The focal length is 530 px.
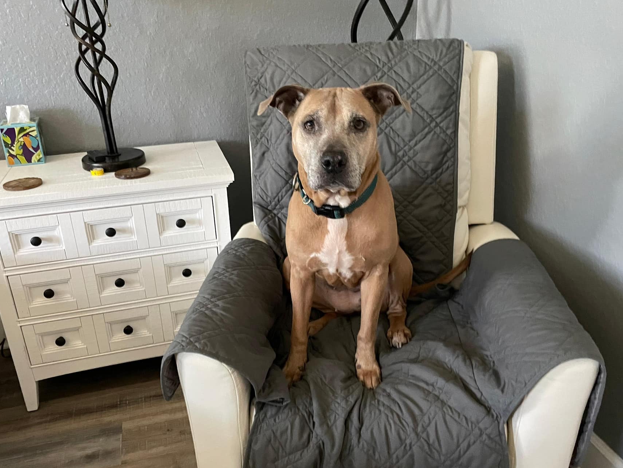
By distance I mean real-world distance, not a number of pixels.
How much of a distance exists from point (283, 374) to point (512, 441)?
52cm

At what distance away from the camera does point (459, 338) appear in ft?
4.66

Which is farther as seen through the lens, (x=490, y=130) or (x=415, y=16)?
(x=415, y=16)

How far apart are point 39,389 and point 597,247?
1.86 meters

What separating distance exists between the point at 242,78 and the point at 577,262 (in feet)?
4.29

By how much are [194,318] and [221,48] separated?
1152 mm

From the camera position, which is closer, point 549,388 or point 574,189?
point 549,388

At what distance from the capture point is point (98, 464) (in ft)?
5.02

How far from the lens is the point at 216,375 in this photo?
1107 millimetres

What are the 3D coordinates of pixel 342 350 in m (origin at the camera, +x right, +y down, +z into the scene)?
(0.08, 0.32, 1.42)

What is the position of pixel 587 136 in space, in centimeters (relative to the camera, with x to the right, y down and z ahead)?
(72, -25, 141)

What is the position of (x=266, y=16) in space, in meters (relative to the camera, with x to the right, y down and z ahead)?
(-0.17, -0.80, 1.96)

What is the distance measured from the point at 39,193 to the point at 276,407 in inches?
36.6

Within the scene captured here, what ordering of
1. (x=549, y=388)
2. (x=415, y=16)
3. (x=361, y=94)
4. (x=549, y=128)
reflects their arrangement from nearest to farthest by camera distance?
1. (x=549, y=388)
2. (x=361, y=94)
3. (x=549, y=128)
4. (x=415, y=16)

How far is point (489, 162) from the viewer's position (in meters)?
1.67

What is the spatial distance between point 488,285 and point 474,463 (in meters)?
0.46

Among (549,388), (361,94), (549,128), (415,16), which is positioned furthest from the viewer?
(415,16)

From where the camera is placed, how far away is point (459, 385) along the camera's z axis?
1208mm

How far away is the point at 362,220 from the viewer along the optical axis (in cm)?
132

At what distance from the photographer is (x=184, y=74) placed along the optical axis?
1941 mm

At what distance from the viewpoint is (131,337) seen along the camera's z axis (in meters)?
1.78

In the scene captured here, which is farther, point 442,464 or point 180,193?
point 180,193

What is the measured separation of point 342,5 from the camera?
2036 mm
